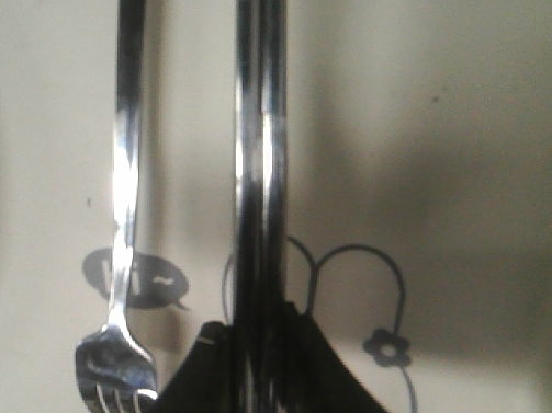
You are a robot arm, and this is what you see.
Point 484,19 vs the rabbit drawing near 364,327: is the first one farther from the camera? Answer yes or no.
no
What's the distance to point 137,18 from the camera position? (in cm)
It's roughly 12.9 centimetres from the lens.
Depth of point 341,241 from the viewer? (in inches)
Somewhere near 5.4 inches.
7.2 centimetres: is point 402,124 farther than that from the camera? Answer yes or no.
yes
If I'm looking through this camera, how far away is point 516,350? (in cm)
Roughly 13.4 centimetres.
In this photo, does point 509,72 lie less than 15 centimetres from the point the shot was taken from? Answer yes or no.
yes
